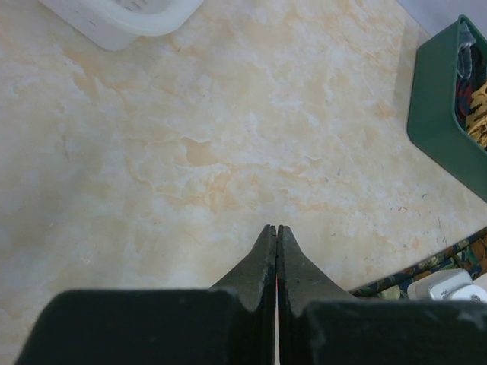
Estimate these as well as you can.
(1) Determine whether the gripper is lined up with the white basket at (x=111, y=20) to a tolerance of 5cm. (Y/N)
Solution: N
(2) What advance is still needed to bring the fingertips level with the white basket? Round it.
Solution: That'd be 12cm.
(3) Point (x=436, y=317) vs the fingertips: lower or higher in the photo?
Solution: Point (x=436, y=317) is lower in the photo.
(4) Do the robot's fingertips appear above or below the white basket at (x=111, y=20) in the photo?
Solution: The robot's fingertips appear below the white basket at (x=111, y=20) in the photo.
